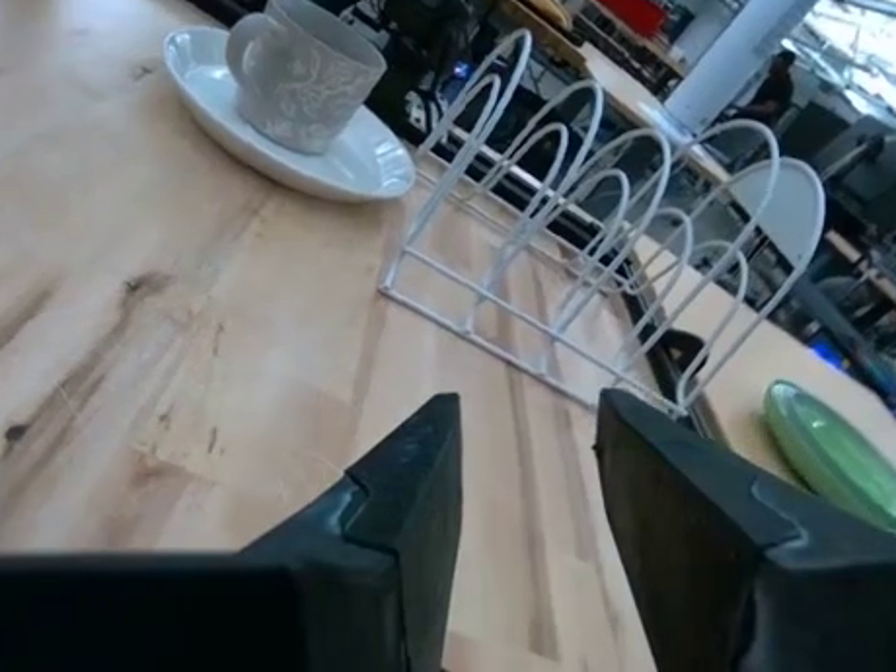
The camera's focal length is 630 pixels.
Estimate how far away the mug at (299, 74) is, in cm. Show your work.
Physical size ≈ 11.1 cm
Edge pixels: (233, 27), (353, 113)
Size in pixels = √((353 − 233)² + (113 − 27)²) = 148 px
Distance from the camera = focal length × physical size / size in pixels = 630 × 11.1 / 148 = 47.2 cm
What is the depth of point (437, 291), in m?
0.511
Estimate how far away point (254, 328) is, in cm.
35.2
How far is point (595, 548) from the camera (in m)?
0.388
